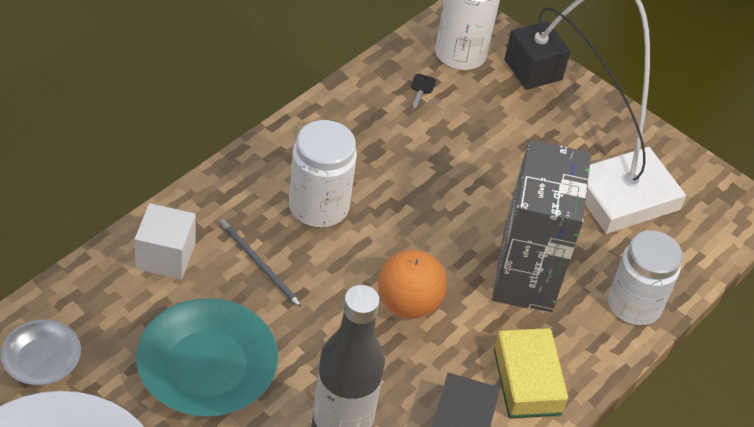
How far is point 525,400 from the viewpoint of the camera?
1431 millimetres

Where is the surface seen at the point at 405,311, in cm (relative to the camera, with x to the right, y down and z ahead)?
(3.0, 10.3, 148.7)

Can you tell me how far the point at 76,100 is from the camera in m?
2.68

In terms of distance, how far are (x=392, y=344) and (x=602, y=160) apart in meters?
0.38

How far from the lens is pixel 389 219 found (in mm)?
1607

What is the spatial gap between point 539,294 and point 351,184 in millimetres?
237

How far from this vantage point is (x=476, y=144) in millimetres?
1695

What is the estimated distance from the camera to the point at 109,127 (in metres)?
2.65

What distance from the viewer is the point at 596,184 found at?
163.4cm

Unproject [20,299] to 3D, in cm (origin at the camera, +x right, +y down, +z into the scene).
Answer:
(-37.3, 9.0, 148.6)

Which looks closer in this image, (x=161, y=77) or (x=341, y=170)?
(x=341, y=170)

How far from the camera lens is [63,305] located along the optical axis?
1.49 m

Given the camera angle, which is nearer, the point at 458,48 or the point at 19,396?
the point at 19,396

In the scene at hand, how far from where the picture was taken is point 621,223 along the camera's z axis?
162.1 centimetres

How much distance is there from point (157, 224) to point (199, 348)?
141 millimetres

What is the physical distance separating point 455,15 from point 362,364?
1.880ft

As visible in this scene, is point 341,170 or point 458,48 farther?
point 458,48
